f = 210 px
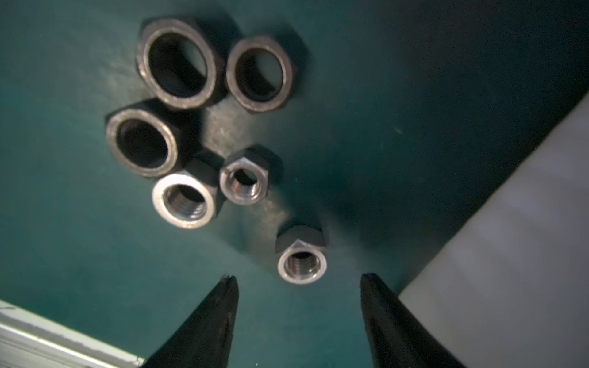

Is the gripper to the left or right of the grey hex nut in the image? right
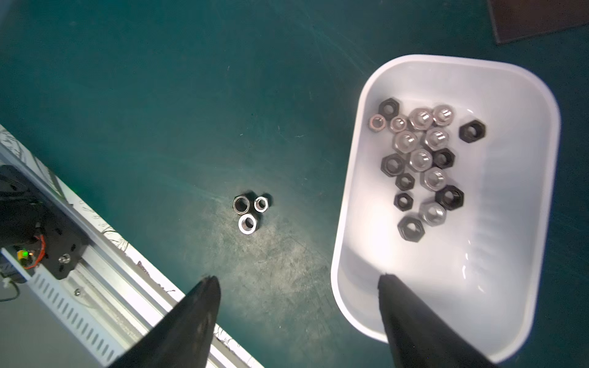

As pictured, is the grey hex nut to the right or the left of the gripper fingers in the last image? right
